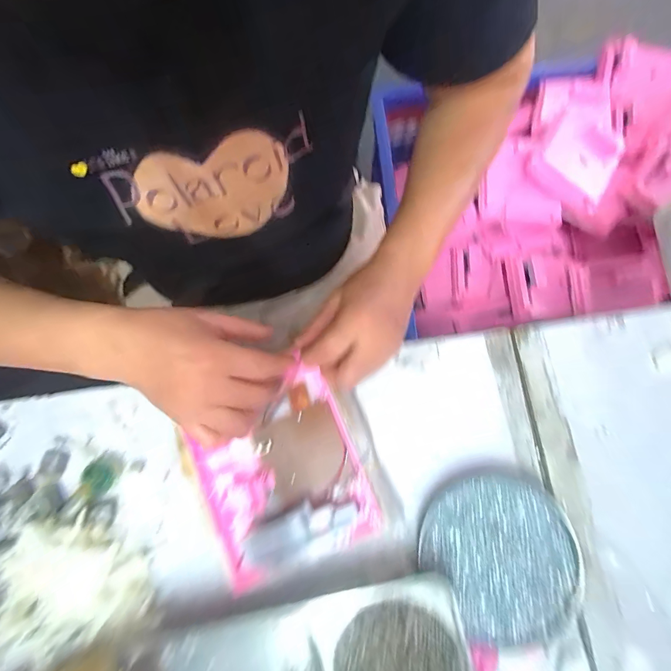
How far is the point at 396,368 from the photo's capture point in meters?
0.342

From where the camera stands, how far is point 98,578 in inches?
11.74

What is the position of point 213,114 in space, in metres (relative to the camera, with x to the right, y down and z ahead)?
(-0.068, -0.123, 0.186)

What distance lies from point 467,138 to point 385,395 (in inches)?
9.91

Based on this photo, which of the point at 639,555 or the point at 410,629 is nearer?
the point at 410,629

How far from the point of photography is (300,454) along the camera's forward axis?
0.989 feet

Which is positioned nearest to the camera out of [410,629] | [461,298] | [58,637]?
[410,629]

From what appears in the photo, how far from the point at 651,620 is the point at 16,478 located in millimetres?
603

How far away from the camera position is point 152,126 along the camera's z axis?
0.183 m

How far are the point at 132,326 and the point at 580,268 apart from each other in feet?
2.267

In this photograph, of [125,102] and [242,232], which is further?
[242,232]

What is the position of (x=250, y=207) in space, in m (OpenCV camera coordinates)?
(-0.062, -0.094, 0.246)

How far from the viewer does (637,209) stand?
564 mm

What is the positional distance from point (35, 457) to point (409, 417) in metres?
0.377

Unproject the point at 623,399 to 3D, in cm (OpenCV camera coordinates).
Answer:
(27.9, 6.2, 32.6)

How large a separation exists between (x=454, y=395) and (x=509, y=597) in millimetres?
174

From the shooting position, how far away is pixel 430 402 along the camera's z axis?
34.0cm

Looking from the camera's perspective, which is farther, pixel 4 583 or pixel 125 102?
pixel 4 583

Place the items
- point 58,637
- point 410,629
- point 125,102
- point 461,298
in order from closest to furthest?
point 125,102
point 410,629
point 58,637
point 461,298

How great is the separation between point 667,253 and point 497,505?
31.3cm

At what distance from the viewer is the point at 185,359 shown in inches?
9.13

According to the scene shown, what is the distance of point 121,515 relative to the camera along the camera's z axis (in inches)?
12.63

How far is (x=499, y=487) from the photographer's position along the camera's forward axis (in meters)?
0.306
